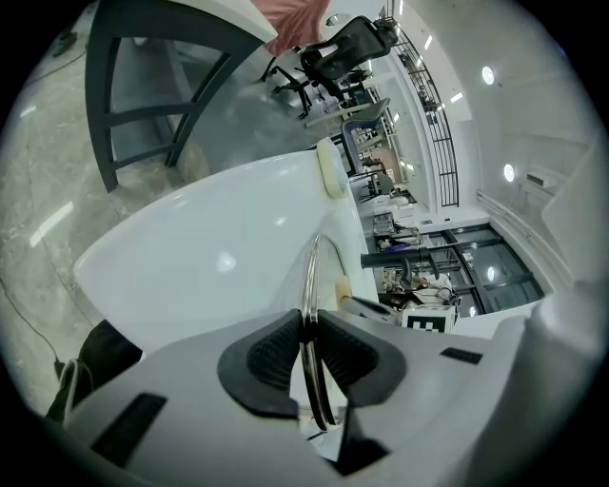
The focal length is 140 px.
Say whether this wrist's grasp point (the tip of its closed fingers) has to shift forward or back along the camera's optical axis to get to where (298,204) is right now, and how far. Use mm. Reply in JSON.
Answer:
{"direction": "forward", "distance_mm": 48}

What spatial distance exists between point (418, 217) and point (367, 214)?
7.637 ft

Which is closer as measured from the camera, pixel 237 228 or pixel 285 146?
pixel 237 228

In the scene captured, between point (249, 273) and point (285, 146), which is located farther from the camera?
point (285, 146)

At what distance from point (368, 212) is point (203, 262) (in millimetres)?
3966

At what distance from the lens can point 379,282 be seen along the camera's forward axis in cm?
181.6

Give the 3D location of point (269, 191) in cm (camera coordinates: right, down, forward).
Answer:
(-3.1, -4.6, 12.3)

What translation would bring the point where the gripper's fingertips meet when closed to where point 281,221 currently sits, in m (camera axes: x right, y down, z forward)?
(-0.030, -0.074, 0.023)

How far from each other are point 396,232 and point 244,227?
4.702 metres

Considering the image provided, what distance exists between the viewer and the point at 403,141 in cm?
351.2

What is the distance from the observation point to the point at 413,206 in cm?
420.0

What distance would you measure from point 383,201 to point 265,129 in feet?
14.832

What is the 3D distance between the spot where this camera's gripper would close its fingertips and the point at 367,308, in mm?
163

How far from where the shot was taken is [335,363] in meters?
0.077

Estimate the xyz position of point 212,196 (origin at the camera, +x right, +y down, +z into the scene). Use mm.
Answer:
(-58, -30, 80)

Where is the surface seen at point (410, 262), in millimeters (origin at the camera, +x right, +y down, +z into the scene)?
(265, 51, 310)

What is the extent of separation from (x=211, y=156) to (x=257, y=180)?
0.683m

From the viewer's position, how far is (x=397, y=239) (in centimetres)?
374.3

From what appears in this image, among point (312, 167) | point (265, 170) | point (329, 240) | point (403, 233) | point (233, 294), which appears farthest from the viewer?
point (403, 233)

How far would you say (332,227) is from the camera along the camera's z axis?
242mm

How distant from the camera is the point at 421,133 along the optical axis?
3.035 meters

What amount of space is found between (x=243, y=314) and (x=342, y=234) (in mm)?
236

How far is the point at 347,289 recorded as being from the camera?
0.924 feet

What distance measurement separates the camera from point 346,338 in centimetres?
7.0

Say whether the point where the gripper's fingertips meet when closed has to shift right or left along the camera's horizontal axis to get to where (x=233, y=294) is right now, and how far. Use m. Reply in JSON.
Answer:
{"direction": "left", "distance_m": 0.056}

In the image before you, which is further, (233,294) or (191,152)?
(191,152)

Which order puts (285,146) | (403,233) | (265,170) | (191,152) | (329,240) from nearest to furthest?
(265,170) < (329,240) < (191,152) < (285,146) < (403,233)
